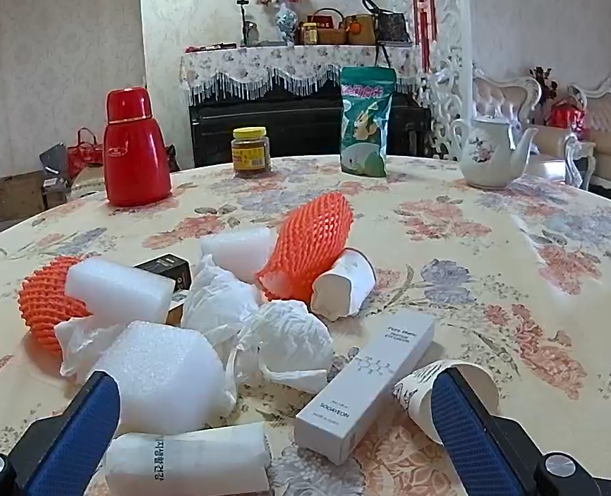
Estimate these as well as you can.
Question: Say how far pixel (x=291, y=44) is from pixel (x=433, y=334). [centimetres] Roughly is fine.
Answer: 269 centimeters.

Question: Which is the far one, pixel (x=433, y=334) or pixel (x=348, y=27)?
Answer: Pixel (x=348, y=27).

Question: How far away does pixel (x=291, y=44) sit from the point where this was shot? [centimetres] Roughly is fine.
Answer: 264 centimeters.

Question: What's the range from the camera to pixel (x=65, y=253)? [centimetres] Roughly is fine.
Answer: 59 centimeters.

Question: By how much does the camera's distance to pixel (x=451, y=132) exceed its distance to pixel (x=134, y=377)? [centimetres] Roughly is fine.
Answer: 236 centimeters.

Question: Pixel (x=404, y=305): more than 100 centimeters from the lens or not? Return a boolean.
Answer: False

